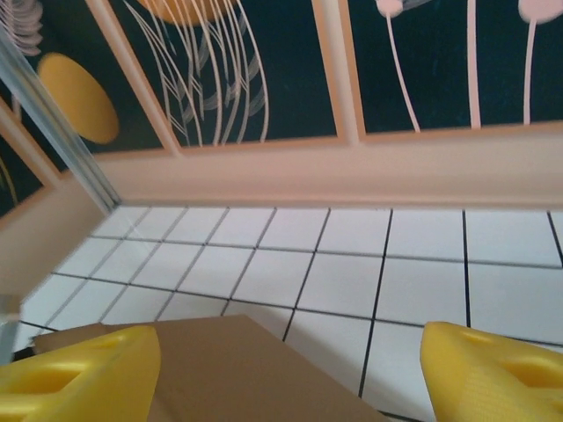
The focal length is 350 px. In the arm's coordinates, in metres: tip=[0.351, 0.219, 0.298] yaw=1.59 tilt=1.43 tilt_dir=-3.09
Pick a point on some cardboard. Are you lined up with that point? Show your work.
Cardboard: at (225, 369)
Spot straight below the gripper: below the picture
Offset right in the picture ≈ -0.096 m
Offset up in the picture ≈ 0.103 m
Picture right, in the arm's axes = (cos(yaw), sin(yaw)) = (cos(1.59), sin(1.59)) = (-0.019, 1.000)
Picture up, in the arm's axes = (-sin(yaw), cos(yaw)) = (-1.000, -0.019)
Move = offset right × picture right + offset up × picture up = -0.096 × (-0.019, 1.000) + 0.103 × (-1.000, -0.019) = (-0.101, -0.098) m
Goal = tip + move = (0.351, 0.219) + (-0.101, -0.098) = (0.250, 0.121) m
Length of the move = √((-0.101)² + (-0.098)²) = 0.141 m
Lined up (within 0.02 m)? 0.141 ≥ 0.02, so no
